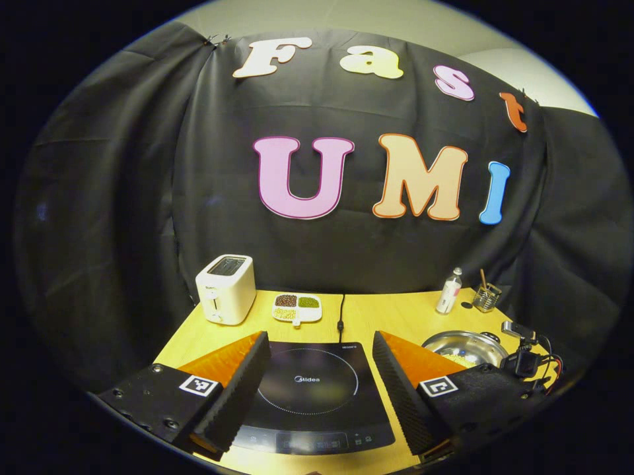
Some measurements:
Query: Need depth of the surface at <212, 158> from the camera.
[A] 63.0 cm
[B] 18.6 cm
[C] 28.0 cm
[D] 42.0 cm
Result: [A]
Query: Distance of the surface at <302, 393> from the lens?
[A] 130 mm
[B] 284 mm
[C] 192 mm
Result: [B]
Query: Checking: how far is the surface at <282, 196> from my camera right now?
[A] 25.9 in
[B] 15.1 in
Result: [A]
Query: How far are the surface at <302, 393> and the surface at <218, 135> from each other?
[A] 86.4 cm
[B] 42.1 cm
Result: [A]
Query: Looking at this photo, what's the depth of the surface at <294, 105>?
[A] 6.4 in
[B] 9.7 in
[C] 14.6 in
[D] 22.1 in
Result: [D]
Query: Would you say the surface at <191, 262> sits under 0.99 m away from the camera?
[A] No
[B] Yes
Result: [B]
